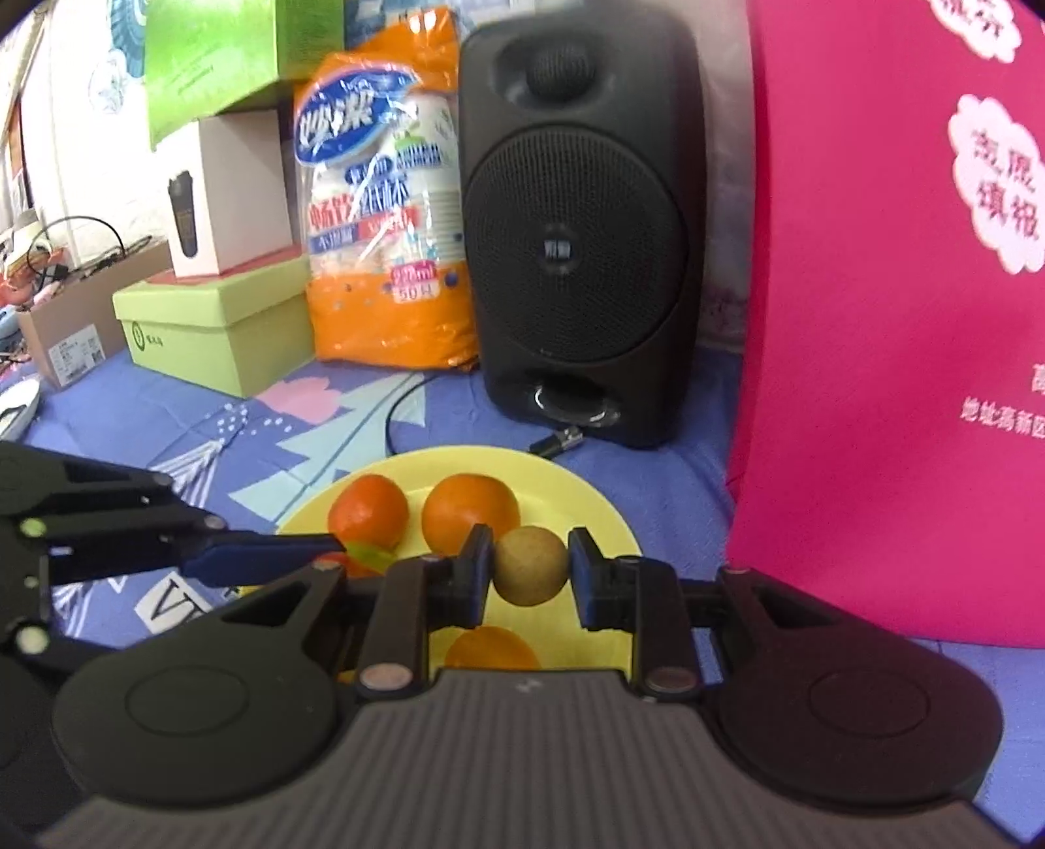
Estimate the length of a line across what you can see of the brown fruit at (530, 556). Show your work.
True span ≈ 2.2 cm
Edges: (530, 526), (530, 607)
Span in pixels = 607 − 526 = 81 px
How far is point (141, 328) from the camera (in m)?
0.395
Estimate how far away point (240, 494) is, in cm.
26.5
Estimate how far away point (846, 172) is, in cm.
11.5
